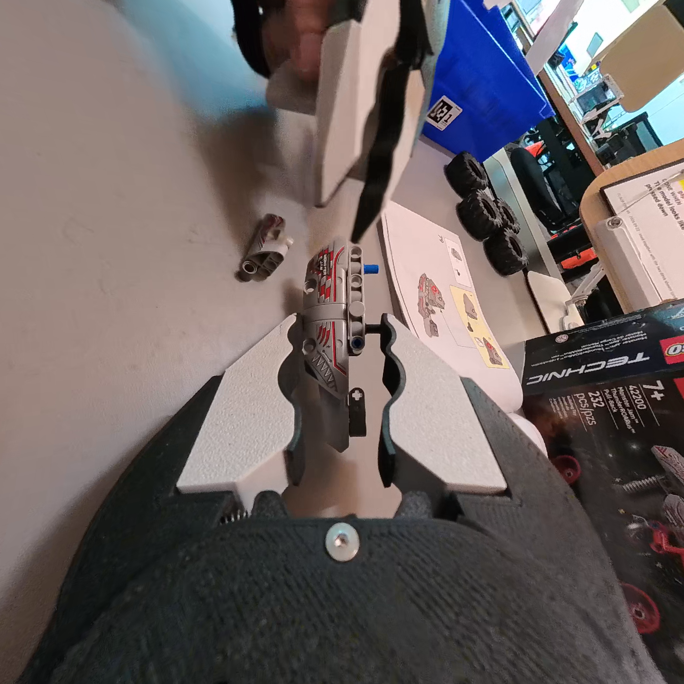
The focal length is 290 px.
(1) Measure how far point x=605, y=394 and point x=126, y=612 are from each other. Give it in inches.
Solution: 11.9 inches
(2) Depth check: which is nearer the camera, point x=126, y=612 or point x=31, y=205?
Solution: point x=126, y=612
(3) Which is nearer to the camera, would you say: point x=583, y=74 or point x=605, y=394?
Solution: point x=605, y=394
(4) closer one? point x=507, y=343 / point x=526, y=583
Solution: point x=526, y=583
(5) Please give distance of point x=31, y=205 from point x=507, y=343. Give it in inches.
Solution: 14.1 inches
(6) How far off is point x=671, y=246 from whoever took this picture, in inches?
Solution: 11.3 inches
